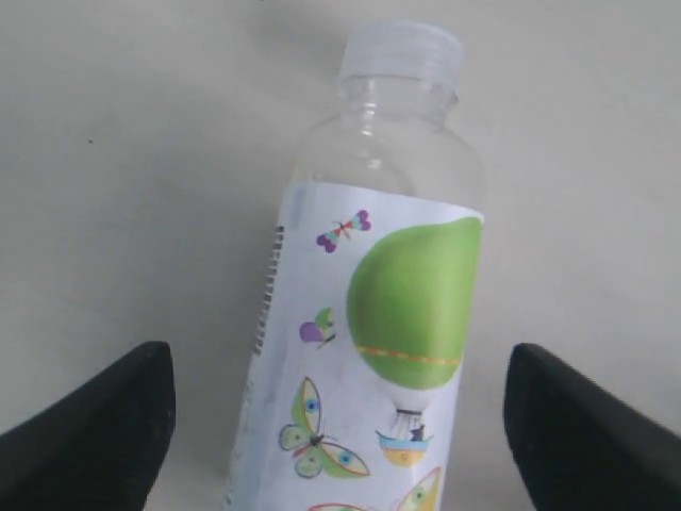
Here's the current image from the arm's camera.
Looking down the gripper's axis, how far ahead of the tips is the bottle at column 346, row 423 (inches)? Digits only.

0.3

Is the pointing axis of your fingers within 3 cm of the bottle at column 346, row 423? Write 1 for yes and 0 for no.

1

